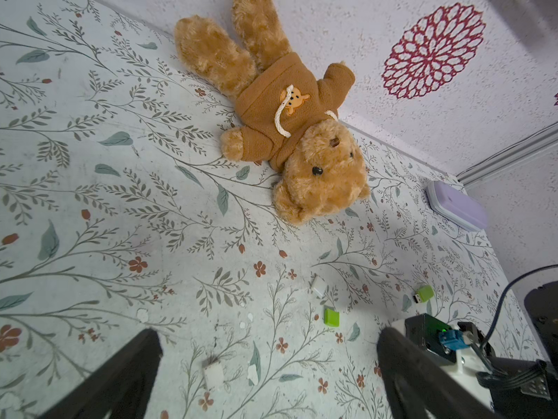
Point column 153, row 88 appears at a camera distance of 0.308 meters.
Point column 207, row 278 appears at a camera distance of 0.246 meters.
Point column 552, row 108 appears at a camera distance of 0.587 meters.
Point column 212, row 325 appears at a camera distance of 0.230 meters.
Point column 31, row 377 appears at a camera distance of 0.160 meters.
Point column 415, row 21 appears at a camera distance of 0.407 meters.
